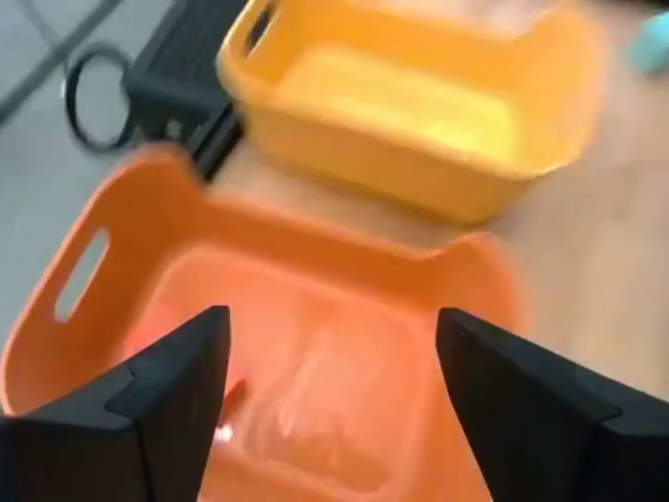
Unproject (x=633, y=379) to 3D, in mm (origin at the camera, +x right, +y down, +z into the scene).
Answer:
(171, 74, 272)

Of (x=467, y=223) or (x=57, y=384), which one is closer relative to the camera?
(x=57, y=384)

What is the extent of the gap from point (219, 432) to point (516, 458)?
7.75 inches

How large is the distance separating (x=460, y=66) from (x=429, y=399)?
9.47 inches

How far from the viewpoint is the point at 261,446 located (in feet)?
0.78

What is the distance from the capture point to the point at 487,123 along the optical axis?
34.6 cm

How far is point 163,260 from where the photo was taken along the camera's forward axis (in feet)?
0.88

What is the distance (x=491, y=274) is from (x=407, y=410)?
0.09 m

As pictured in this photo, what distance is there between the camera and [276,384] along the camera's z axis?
25.3 centimetres

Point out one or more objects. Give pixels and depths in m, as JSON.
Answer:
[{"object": "bin", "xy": [304, 349], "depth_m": 0.262}]

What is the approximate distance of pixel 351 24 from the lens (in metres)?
0.34

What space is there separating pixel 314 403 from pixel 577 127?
0.665 ft

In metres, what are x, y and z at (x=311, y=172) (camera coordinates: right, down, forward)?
(-0.017, -0.054, 0.311)

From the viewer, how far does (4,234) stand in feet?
3.79

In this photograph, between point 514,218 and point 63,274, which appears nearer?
point 63,274

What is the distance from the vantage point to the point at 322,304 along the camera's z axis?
27.4 cm

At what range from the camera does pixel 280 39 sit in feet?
1.05

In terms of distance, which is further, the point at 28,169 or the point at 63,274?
the point at 28,169
